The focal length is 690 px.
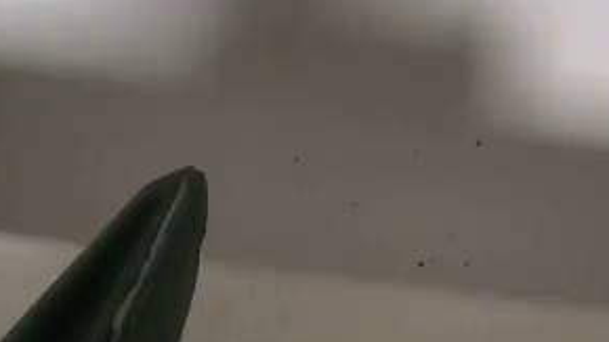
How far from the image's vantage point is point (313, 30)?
28.7 centimetres

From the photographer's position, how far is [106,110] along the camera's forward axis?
0.30m

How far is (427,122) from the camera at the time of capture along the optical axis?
0.28m

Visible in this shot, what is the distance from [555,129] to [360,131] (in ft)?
0.27

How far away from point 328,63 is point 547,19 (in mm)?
93

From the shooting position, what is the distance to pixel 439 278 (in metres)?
0.28

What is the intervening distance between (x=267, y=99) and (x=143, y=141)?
0.05m

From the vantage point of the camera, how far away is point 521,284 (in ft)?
0.91

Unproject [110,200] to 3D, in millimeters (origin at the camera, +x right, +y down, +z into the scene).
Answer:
(-77, 13, 295)

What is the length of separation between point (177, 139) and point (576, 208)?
0.17m

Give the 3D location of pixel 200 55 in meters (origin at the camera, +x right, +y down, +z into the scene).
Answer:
(-0.040, -0.046, 0.291)

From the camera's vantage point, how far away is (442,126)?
0.28m

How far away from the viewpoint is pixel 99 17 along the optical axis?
0.978 ft

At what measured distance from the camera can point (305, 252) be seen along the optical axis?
0.29 metres

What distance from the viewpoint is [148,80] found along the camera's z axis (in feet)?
0.96

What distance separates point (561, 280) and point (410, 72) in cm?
10.9

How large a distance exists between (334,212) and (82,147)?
10.5cm

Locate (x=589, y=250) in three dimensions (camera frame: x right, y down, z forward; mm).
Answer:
(121, 34, 275)
